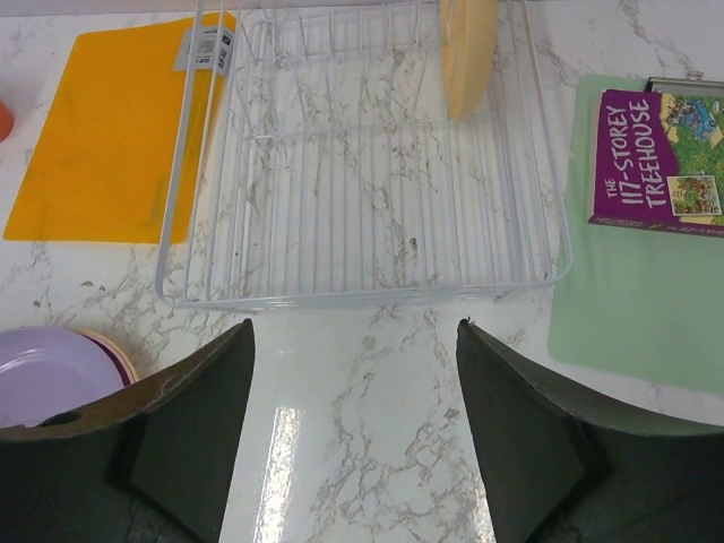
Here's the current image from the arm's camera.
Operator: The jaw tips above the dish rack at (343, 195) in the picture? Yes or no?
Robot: No.
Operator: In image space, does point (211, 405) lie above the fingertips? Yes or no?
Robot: No.
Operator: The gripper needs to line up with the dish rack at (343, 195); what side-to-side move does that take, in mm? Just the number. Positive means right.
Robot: -14
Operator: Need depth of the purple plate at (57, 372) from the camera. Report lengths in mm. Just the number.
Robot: 452
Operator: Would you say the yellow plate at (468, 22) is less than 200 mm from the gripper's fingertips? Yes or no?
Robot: No.
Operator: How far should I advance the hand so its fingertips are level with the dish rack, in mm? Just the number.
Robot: 287
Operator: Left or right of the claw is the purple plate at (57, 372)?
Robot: left
